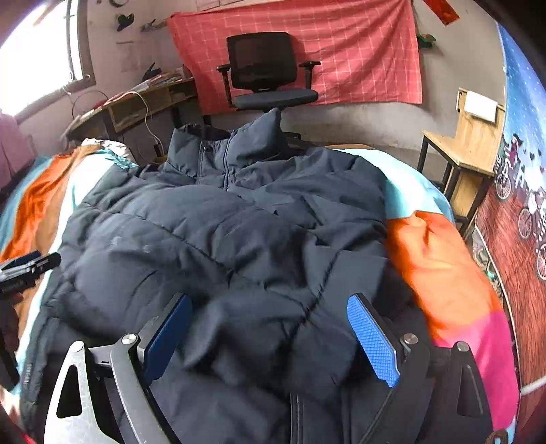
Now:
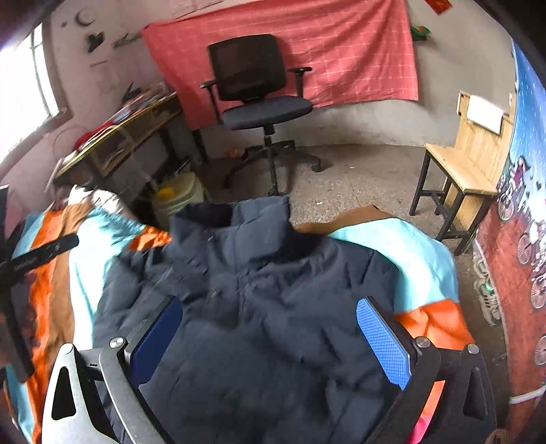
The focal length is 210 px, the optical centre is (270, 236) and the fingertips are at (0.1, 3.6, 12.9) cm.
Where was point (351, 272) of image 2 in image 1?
[335, 163]
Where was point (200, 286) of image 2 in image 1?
[186, 184]
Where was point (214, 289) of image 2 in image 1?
[202, 182]
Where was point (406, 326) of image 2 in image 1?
[402, 227]
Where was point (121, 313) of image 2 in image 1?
[105, 192]
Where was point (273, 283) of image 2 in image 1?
[257, 177]
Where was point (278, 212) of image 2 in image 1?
[268, 117]
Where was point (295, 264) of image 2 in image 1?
[280, 160]
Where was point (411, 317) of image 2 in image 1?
[405, 221]
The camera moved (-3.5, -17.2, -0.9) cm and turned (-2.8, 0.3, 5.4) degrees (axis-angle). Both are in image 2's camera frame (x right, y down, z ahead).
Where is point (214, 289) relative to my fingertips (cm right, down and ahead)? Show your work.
Same point in image 1: (202, 182)
Lens distortion: small
With the camera's turn undone = (202, 182) rotated by (2.8, -0.3, -5.4) degrees = (195, 178)
Parallax in y = 178 - 289 = -111 px
Pixels from centre = 178 - 236 = -58 px
Depth = (focal length * move down - pixels from centre * move ahead) / parallax = (210 * (-17.2) - (-58) * (-0.9)) / (-111) = (-3612 - 52.2) / (-111) = -3664.2 / (-111) = 33.0 cm
Right of the camera ~ -9.1 cm
Down from the camera ~ 8.6 cm
From the fingertips = (right, down, depth) - fingertips = (-9.1, 8.6, 33.0) - (0.1, 3.6, 12.9) = (-9.2, 5.0, 20.1) cm
Between the fingers? no
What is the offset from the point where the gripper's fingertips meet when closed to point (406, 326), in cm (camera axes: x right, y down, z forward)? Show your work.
Same point in image 1: (402, 227)
Lens distortion: too large to triangulate
Depth by eye ~ 24.3 cm
Right of the camera ~ 20.4 cm
Down from the camera ~ 13.4 cm
From the fingertips = (right, down, depth) - fingertips = (20.4, 13.4, 24.3) - (0.1, 3.6, 12.9) = (20.3, 9.8, 11.4) cm
Between the fingers? no
